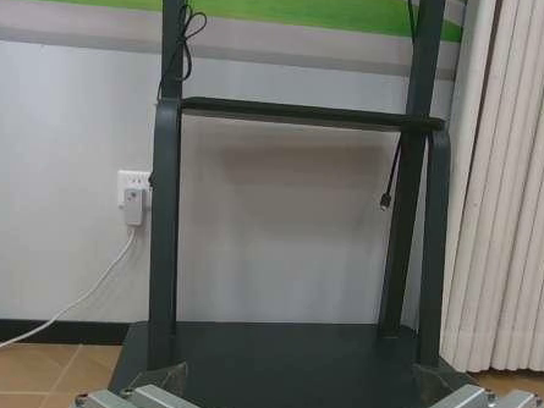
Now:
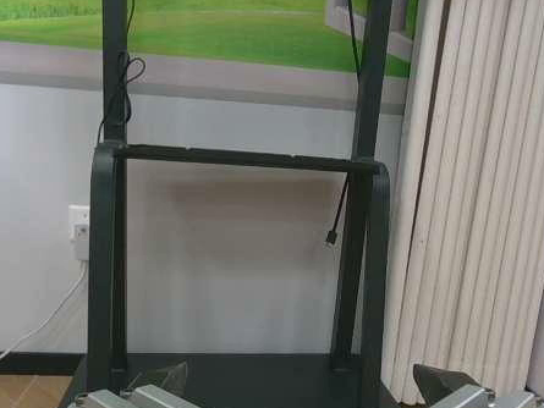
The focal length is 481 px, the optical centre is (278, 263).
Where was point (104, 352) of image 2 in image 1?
[166, 308]
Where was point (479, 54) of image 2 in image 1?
[538, 12]
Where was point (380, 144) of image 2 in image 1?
[434, 107]
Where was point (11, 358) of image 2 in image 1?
[56, 327]
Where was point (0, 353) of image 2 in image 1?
[45, 322]
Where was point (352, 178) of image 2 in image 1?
[405, 140]
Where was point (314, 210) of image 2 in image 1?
[363, 177]
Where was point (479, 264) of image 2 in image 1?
[533, 229]
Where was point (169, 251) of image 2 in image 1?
[217, 217]
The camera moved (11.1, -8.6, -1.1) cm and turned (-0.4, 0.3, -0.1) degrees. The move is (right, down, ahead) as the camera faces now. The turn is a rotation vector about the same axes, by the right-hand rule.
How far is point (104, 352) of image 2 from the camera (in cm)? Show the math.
Match in image 1: (166, 308)
Lens distortion: small
With the camera's turn undone = (166, 308) rotated by (0.4, -0.3, 0.1) degrees = (163, 304)
Shift in x = 163 - 104 = 59 px
Pixels from centre = 163 - 278 = -115 px
Depth = (focal length * move right - pixels from centre * move ahead) / shift = (481 * 11.1 - (-115) * (-1.1)) / 59 = (5339.1 - 126.5) / 59 = 5212.6 / 59 = 88.3 cm
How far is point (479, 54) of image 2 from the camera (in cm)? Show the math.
Match in image 1: (538, 12)
Lens distortion: small
With the camera's turn undone = (538, 12) rotated by (0.4, -0.3, 0.1) degrees = (536, 9)
Shift in x = 536 - 479 = 57 px
Pixels from centre = 536 - 278 = 258 px
Depth = (focal length * move right - pixels from centre * move ahead) / shift = (481 * 11.1 - 258 * (-1.1)) / 57 = (5339.1 - (-283.8)) / 57 = 5622.9 / 57 = 98.6 cm
